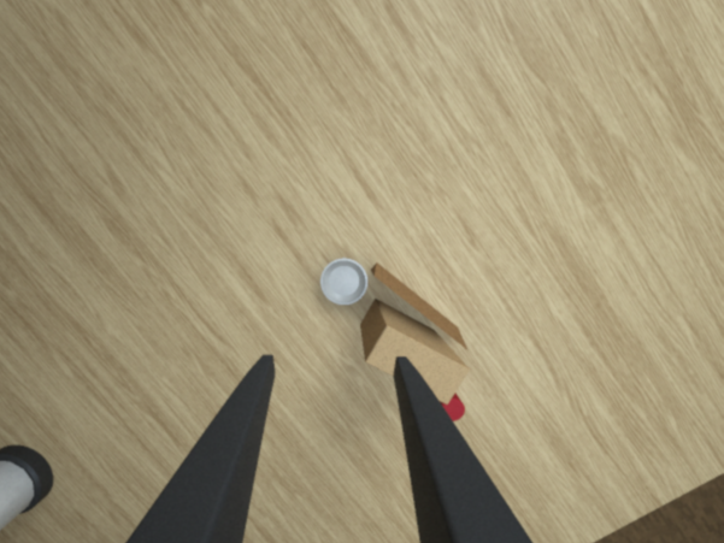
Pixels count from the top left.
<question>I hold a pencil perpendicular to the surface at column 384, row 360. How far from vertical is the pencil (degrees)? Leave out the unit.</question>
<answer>0</answer>
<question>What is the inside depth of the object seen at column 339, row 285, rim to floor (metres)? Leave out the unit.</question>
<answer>0.007</answer>
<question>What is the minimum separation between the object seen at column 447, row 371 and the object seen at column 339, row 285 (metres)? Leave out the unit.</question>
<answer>0.015</answer>
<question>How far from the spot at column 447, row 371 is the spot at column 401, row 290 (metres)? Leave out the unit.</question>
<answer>0.100</answer>
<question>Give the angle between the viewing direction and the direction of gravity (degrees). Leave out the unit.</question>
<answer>8</answer>
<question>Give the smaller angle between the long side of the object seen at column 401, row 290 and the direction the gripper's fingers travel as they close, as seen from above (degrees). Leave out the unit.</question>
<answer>37</answer>
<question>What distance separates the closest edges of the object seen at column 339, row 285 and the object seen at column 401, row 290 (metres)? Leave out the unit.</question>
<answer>0.006</answer>
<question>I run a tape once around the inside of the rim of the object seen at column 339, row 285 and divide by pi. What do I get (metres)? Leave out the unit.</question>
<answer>0.050</answer>
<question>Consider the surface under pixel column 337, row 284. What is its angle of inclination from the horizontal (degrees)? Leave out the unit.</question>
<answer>1</answer>
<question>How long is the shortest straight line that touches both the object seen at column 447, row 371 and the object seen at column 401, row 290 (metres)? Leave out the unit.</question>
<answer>0.008</answer>
